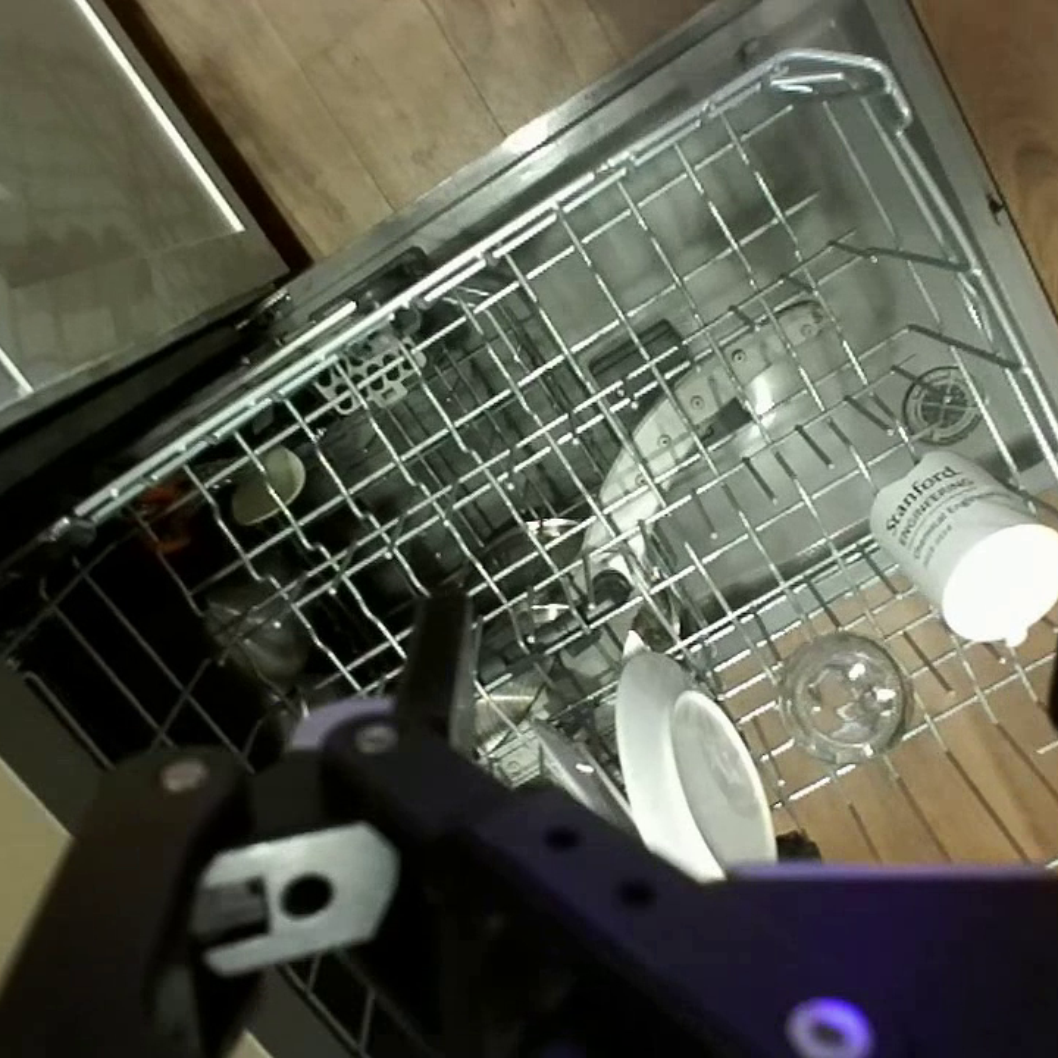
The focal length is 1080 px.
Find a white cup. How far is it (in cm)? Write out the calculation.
Location: (961, 545)
Opposite edges: (896, 480), (1044, 617)
Size in pixels = sqrt((1044 - 896)^2 + (617 - 480)^2) = 202 px
Physical size: about 11.9 cm
Distance = focal length * physical size / size in pixels = 1080 * 11.9 / 202 = 63.6 cm
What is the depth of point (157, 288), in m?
0.831
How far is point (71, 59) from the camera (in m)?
0.937
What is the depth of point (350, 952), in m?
0.116
